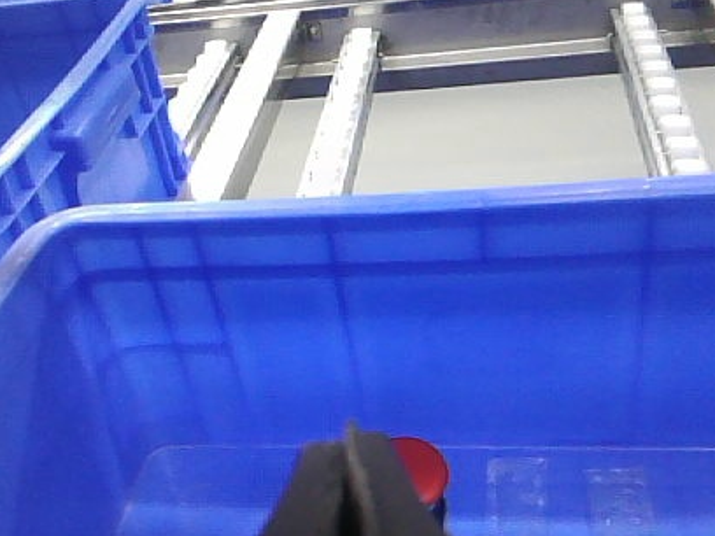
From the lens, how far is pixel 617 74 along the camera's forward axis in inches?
36.89

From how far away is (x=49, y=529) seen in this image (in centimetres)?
38.4

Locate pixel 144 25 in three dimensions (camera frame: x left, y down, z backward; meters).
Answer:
(0.161, -0.183, -0.647)

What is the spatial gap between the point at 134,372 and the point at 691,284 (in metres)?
0.28

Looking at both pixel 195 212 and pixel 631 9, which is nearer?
pixel 195 212

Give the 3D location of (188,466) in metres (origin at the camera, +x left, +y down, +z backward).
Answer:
(0.093, 0.110, -0.473)

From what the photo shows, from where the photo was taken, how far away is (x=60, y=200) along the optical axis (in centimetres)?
52.0

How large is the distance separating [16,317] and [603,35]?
0.77 metres

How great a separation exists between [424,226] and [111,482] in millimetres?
216

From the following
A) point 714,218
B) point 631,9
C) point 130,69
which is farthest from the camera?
point 631,9

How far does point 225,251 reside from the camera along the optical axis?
398 millimetres

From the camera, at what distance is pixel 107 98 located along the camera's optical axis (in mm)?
570

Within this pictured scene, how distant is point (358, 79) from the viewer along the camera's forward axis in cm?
88.3

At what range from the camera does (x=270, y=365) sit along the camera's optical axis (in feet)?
1.44

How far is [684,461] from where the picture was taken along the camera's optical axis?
1.424 feet

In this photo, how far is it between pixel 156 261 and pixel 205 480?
5.20 inches

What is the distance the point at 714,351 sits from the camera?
0.40 metres

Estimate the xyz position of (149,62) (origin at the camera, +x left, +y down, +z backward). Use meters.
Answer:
(0.159, -0.158, -0.658)

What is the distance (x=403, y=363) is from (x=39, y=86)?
458 mm

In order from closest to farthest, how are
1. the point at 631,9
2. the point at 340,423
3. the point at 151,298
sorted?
the point at 151,298, the point at 340,423, the point at 631,9

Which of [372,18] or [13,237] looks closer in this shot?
[13,237]

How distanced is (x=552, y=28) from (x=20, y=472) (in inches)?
30.57

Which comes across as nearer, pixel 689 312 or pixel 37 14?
pixel 689 312
